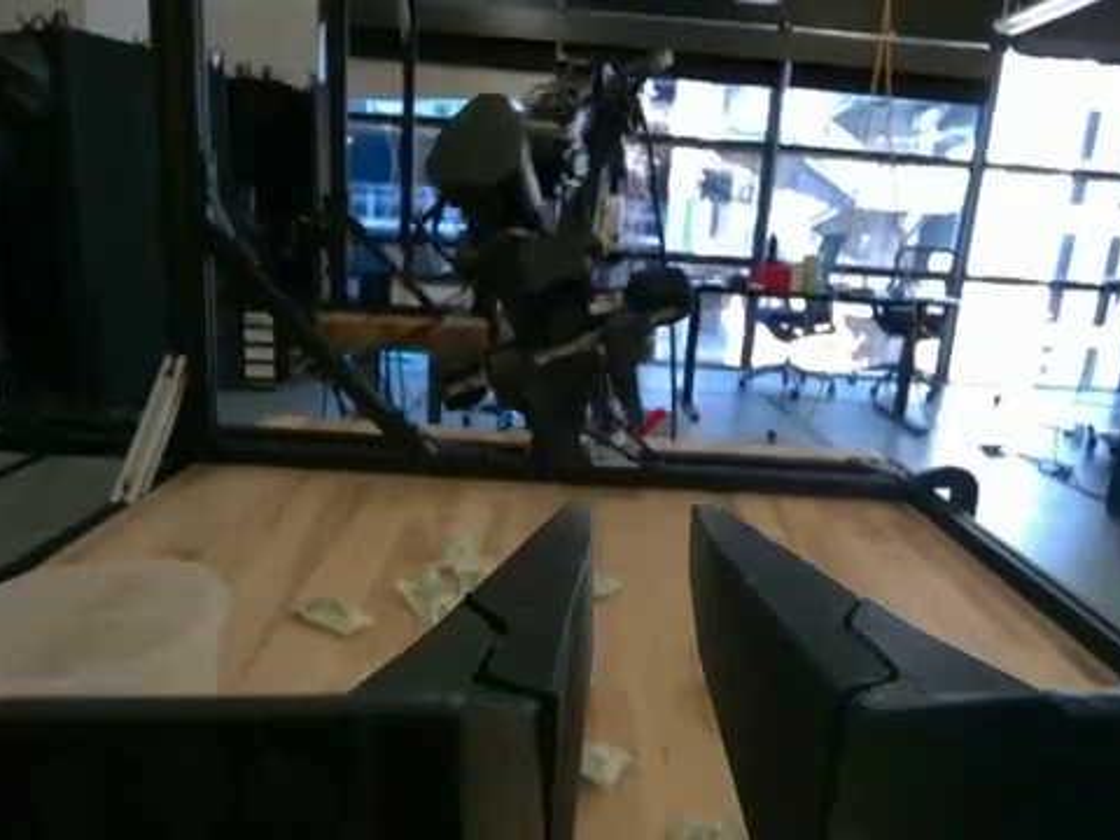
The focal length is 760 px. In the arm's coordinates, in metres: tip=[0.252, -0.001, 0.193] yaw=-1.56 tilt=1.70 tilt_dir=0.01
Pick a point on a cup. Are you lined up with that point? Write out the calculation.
Cup: at (101, 628)
Where the gripper would land, going straight down: below the image
Error right in the image ≈ -0.233 m
Error up in the image ≈ 0.222 m
Image right, in the arm's axes = (cos(yaw), sin(yaw)) = (cos(-1.56), sin(-1.56)) = (0.011, -1.000)
Image up, in the arm's axes = (-sin(yaw), cos(yaw)) = (1.000, 0.011)
Move = error right × image right + error up × image up = -0.233 × (0.011, -1.000) + 0.222 × (1.000, 0.011) = (0.219, 0.235) m
New position = tip + move = (0.252, -0.001) + (0.219, 0.235) = (0.471, 0.234) m
Length of the move = √(0.219² + 0.235²) = 0.321 m
Lined up (within 0.02 m)? 0.321 ≥ 0.02, so no
